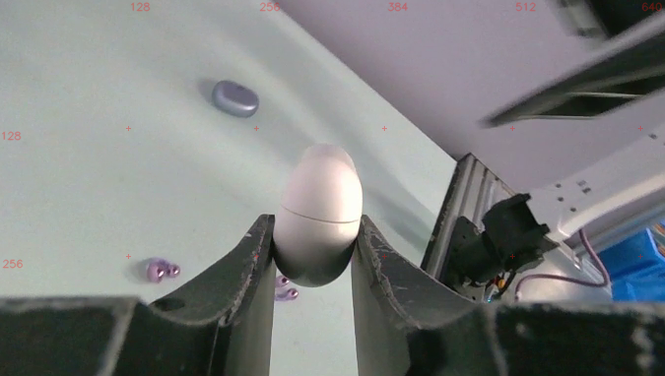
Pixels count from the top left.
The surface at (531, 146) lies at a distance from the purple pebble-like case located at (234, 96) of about 0.587 m.
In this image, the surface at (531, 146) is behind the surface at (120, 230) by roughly 0.432 m.
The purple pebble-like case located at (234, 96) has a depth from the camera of 0.561 m.
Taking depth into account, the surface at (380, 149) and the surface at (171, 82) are 0.350 m apart.
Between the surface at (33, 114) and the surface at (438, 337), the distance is 0.493 m.
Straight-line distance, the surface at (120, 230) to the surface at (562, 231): 0.492 m.
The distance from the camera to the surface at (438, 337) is 0.046 m.
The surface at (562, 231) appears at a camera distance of 0.516 m.
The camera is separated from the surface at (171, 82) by 0.545 m.
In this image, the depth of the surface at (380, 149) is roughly 0.723 m.
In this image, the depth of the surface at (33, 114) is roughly 0.415 m.
